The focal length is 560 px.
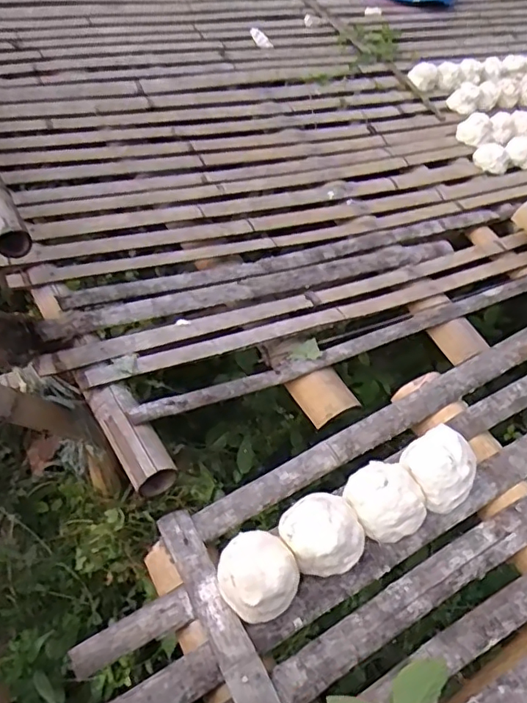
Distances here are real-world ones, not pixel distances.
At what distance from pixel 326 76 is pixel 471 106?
36.8 cm

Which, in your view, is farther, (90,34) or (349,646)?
(90,34)

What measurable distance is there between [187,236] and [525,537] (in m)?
0.70

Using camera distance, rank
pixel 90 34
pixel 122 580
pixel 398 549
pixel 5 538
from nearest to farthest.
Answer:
pixel 398 549 → pixel 122 580 → pixel 5 538 → pixel 90 34

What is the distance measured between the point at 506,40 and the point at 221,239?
4.183ft

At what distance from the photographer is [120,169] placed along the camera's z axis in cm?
106.8

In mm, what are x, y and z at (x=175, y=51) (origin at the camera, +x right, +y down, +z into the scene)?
(-219, -743, 1378)

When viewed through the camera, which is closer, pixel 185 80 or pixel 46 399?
pixel 46 399

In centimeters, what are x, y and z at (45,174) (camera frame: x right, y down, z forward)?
(-39.4, -32.0, 100.4)

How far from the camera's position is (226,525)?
705mm

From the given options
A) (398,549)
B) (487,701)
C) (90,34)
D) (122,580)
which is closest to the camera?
(487,701)

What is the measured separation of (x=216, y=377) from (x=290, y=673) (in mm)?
412

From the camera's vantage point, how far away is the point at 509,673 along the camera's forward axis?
0.61m

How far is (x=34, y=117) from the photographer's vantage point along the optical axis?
3.691 ft

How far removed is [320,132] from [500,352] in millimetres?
689

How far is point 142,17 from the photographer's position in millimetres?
1547

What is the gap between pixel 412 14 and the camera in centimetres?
170.4

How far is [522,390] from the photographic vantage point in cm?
81.1

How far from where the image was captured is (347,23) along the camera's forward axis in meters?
1.60

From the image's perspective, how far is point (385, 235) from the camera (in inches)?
42.57

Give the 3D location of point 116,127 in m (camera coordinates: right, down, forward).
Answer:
(-0.310, -0.472, 1.172)

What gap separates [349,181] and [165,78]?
1.699ft

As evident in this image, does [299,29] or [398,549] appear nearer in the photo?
[398,549]
